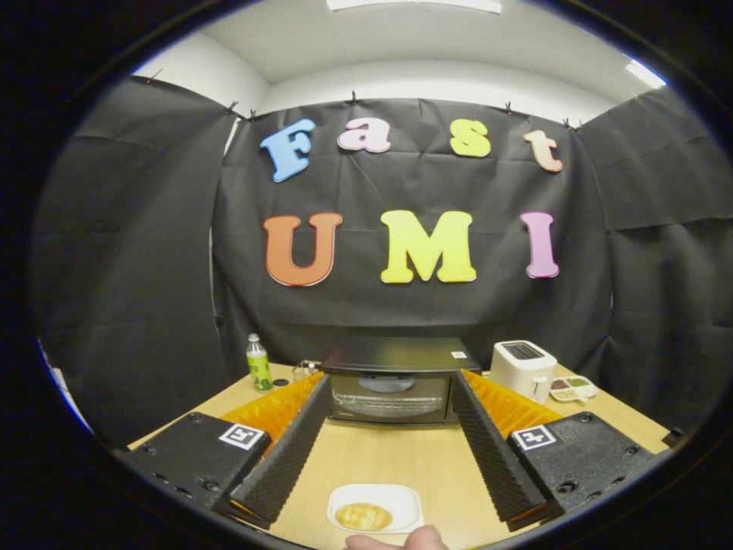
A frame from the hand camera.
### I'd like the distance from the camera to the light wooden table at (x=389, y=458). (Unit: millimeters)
The z-distance from the camera to the light wooden table at (x=389, y=458) is 333 millimeters.

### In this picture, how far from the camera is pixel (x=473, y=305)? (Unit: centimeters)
Looking through the camera, pixel (x=473, y=305) is about 78.9 centimeters away.

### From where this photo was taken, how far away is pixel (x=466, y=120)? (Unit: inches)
Looking through the camera, pixel (x=466, y=120) is about 34.3 inches away.

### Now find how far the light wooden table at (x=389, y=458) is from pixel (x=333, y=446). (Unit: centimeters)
A string stretched from pixel (x=333, y=446) to the light wooden table at (x=389, y=458) would measure 11.6 centimeters.

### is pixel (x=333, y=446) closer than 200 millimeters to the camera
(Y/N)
N

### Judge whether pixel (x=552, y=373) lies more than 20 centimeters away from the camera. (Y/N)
Y

